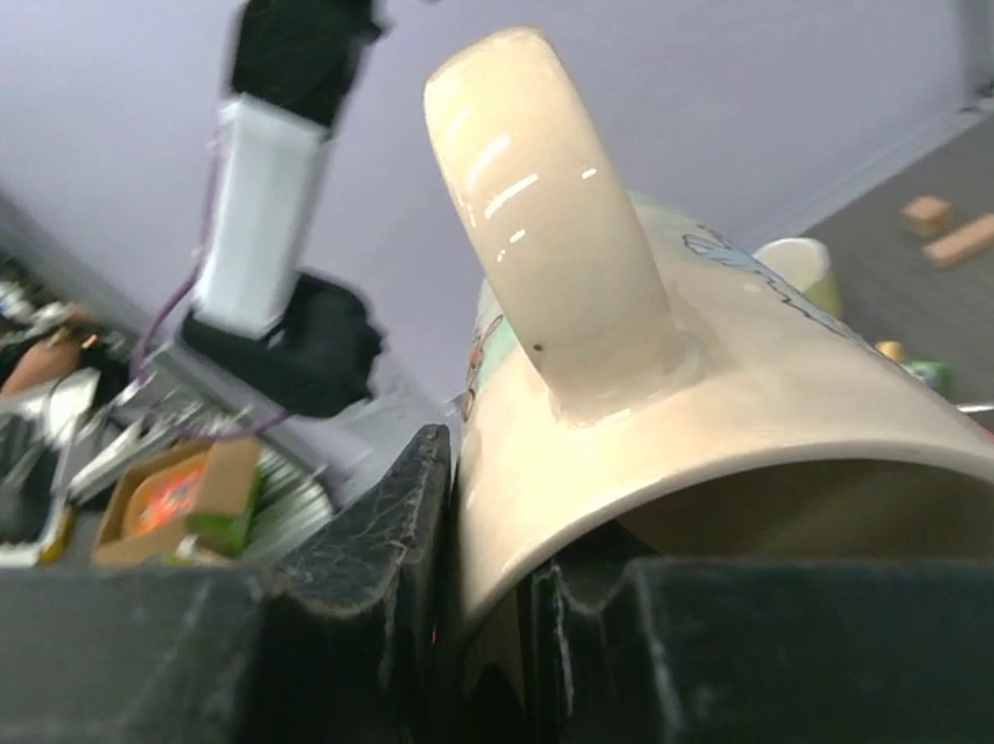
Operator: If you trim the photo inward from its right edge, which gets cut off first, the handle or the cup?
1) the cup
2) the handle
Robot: 1) the cup
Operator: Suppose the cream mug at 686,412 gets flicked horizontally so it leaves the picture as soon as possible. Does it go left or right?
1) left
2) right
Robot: 2) right
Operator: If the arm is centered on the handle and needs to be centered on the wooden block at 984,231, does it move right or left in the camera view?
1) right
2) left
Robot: 1) right
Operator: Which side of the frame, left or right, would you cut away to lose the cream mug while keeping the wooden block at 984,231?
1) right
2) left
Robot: 2) left
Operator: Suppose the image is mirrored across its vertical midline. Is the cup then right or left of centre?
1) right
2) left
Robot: 2) left
